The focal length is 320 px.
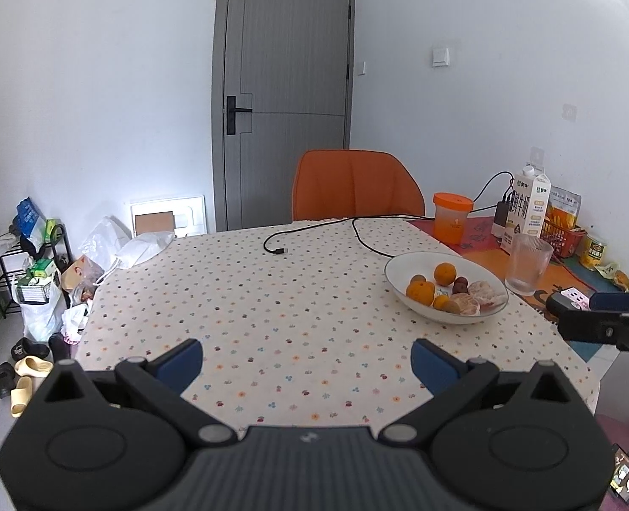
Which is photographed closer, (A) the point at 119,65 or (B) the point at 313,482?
(B) the point at 313,482

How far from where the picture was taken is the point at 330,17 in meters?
1.61

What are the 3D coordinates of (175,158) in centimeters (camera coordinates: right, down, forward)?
(-80.6, -56.9, 165.4)

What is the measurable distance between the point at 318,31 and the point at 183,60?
844mm

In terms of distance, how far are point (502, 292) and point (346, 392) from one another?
1.012 feet

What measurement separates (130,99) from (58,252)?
3.340 feet

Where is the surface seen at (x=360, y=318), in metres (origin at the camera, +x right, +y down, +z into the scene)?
(0.065, 0.088, 0.430)

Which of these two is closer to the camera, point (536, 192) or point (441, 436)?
point (441, 436)

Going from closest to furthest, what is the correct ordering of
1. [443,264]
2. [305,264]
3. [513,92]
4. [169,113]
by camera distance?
[443,264], [305,264], [513,92], [169,113]

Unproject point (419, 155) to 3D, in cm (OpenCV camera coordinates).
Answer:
(50.3, -48.2, 140.8)

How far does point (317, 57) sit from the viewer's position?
1.70m

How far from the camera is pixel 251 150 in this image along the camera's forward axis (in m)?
1.80

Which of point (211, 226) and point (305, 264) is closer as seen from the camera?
point (305, 264)

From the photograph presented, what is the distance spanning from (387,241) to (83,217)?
1785mm

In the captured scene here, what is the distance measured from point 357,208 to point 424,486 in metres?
1.04

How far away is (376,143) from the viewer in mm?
1725

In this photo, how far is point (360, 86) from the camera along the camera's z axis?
1.76m

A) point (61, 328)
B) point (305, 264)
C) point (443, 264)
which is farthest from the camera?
point (61, 328)

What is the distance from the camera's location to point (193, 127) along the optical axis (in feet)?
5.32

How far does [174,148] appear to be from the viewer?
162.6 cm

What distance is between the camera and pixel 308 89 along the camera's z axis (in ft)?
5.82

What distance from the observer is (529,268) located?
18.76 inches

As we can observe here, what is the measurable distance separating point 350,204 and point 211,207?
1105 mm
